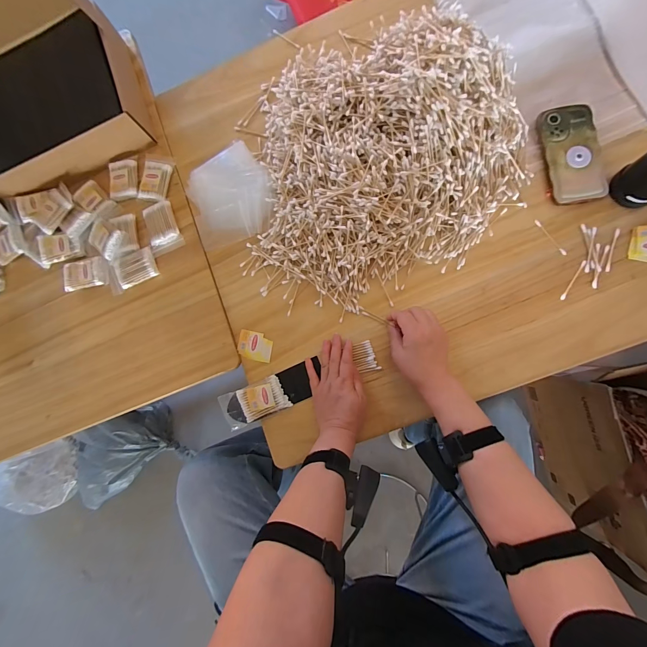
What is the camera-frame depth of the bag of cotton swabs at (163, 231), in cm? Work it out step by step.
Opposite edges: (152, 204), (170, 251)
Physical size across the view ≈ 9.6 cm
Size in pixels = √((170 − 152)² + (251 − 204)²) = 50 px
Focal length ≈ 310 px
Depth = focal length × physical size / size in pixels = 310 × 9.6 / 50 = 59.5 cm
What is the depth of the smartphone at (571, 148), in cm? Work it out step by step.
Opposite edges: (559, 107), (580, 203)
Physical size across the view ≈ 16.0 cm
Size in pixels = √((580 − 559)² + (203 − 107)²) = 98 px
Depth = focal length × physical size / size in pixels = 310 × 16.0 / 98 = 50.6 cm
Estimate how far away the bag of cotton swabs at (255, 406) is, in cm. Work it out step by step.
Opposite edges: (224, 415), (282, 389)
Physical size across the view ≈ 11.2 cm
Size in pixels = √((282 − 224)² + (415 − 389)²) = 64 px
Depth = focal length × physical size / size in pixels = 310 × 11.2 / 64 = 54.2 cm
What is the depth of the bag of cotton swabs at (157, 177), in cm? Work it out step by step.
Opposite edges: (160, 159), (152, 201)
Physical size across the view ≈ 8.5 cm
Size in pixels = √((160 − 152)² + (201 − 159)²) = 43 px
Depth = focal length × physical size / size in pixels = 310 × 8.5 / 43 = 61.3 cm
